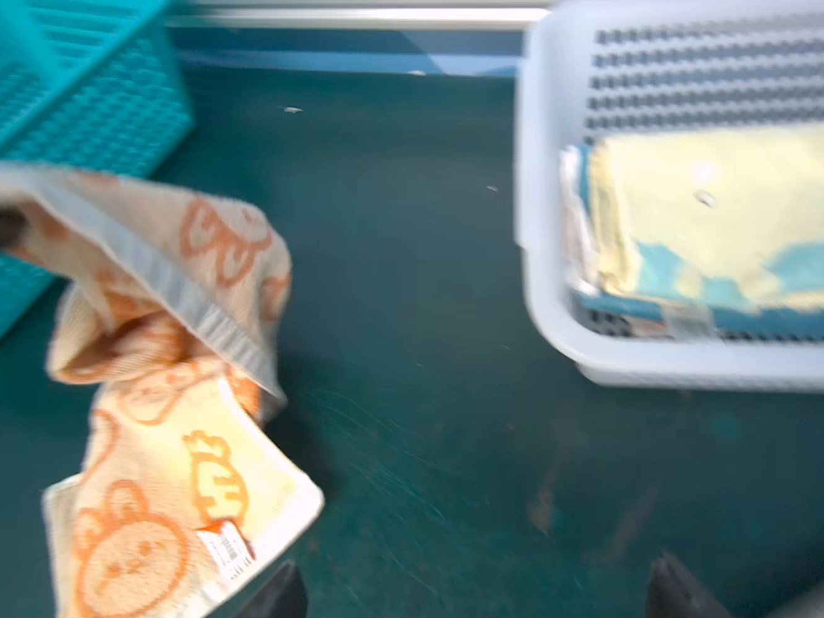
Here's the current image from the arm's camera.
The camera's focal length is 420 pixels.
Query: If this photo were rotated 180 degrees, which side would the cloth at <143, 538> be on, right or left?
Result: Right
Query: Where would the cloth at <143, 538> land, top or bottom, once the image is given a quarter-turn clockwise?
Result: Top
